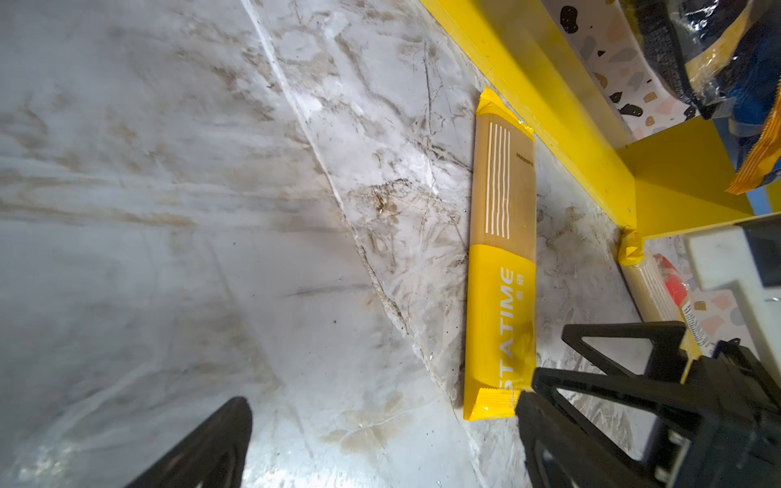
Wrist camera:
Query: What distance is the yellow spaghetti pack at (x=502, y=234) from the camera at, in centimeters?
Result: around 24.7 cm
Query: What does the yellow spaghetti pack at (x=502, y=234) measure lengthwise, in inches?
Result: around 10.7 in
